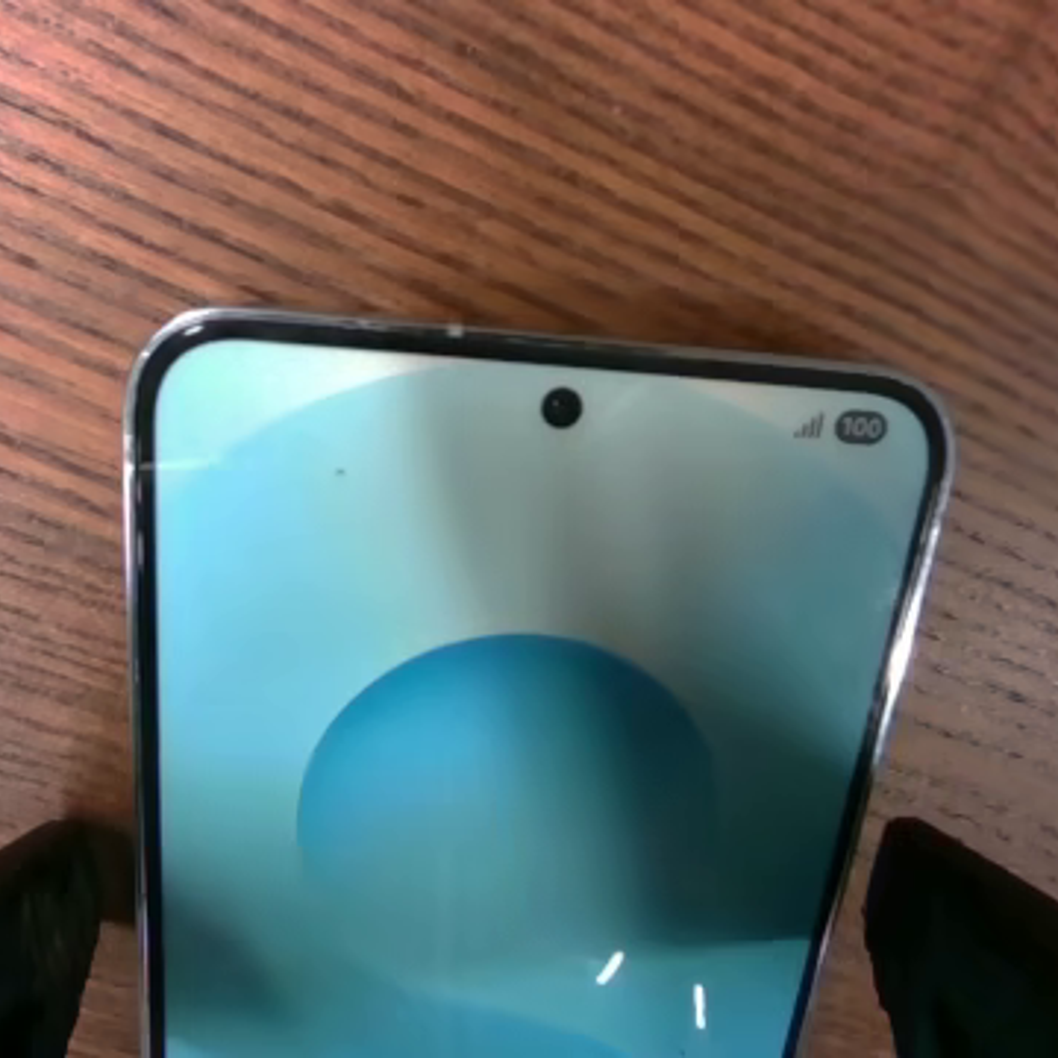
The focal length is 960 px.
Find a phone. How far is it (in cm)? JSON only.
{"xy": [527, 559], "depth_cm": 8.2}
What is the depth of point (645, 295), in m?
0.09
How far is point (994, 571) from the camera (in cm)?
9.9
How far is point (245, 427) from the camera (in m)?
0.08
